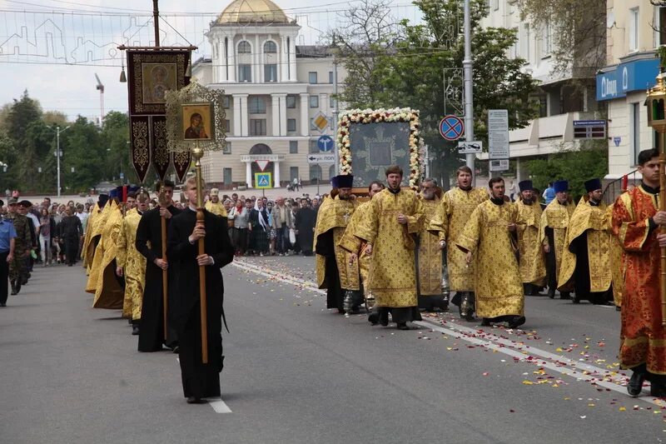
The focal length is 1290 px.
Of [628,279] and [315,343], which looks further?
[315,343]

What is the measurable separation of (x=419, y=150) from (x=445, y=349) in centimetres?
1225

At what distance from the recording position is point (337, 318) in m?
16.8

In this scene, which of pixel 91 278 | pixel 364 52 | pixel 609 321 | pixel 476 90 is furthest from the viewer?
pixel 364 52

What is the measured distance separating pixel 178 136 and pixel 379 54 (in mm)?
32594

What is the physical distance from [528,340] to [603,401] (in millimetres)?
4142

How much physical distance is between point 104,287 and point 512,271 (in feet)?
20.9

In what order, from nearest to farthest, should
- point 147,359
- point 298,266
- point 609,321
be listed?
point 147,359
point 609,321
point 298,266

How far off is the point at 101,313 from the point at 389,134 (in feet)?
24.9

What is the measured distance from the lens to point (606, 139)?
41.2 m

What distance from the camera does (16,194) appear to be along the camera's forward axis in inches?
1198

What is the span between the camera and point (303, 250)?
38656 millimetres

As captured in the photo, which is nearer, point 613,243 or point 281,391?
point 281,391

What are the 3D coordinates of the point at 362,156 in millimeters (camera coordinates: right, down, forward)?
(571, -1272, 24938)

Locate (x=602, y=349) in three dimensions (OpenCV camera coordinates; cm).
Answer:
(264, 125, 1264)

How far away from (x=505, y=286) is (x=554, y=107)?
36.5 meters

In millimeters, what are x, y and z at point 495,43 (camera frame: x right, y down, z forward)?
(5335, -5840, 42281)

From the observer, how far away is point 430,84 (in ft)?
129

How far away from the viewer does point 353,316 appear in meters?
17.0

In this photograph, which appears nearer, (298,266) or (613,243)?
(613,243)

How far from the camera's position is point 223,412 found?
9.40m

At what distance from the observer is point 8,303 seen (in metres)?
22.7

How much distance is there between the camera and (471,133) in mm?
32062
